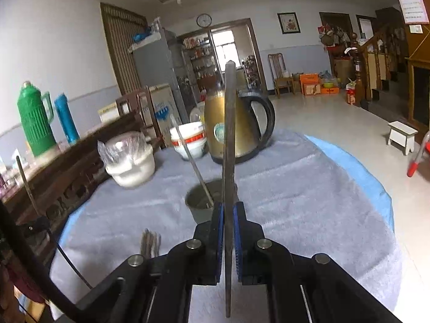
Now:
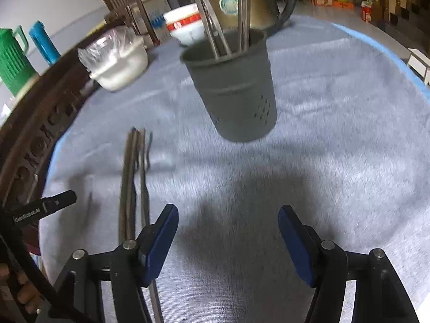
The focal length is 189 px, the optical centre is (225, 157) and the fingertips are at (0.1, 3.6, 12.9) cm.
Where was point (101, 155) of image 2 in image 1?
[117, 242]
